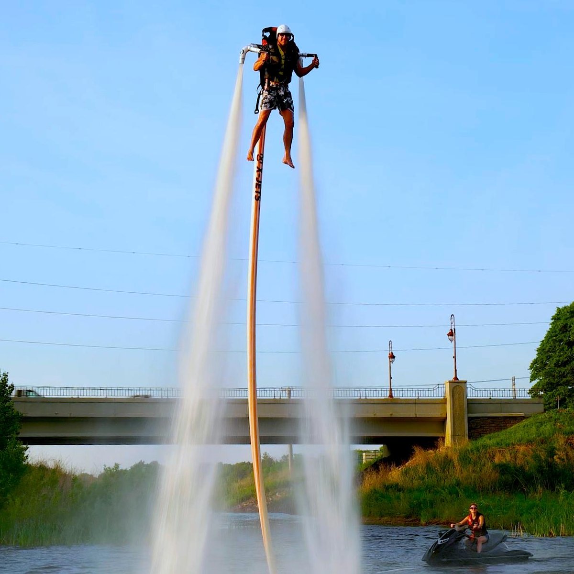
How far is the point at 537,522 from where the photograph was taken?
30.1m

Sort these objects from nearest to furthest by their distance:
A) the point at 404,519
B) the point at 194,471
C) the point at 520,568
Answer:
1. the point at 194,471
2. the point at 520,568
3. the point at 404,519

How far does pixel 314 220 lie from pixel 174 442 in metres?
3.43

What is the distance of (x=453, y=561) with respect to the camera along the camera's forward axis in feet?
72.9

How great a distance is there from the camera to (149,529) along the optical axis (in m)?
11.1

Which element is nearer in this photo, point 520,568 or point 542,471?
point 520,568

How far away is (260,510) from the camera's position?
383 inches

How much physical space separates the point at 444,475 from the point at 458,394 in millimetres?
10810

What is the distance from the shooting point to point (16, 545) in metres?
25.9

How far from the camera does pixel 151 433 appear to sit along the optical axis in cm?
1176

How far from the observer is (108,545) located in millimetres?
25719

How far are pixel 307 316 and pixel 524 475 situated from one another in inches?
1271

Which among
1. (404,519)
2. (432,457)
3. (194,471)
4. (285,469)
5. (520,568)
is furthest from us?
(432,457)

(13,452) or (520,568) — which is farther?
(13,452)

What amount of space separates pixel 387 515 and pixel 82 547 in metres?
17.4

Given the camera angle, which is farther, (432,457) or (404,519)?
(432,457)

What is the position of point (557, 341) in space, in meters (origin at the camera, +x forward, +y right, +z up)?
(56.19, 18.83, -3.79)

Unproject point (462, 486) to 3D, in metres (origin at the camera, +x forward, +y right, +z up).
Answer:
(39.66, 8.63, -9.81)

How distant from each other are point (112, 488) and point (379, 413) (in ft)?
84.0

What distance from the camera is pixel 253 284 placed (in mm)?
10062

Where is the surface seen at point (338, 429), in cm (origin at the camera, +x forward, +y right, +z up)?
(1056, 68, -187)

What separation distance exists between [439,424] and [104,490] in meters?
29.7

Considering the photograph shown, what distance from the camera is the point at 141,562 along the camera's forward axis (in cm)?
1406
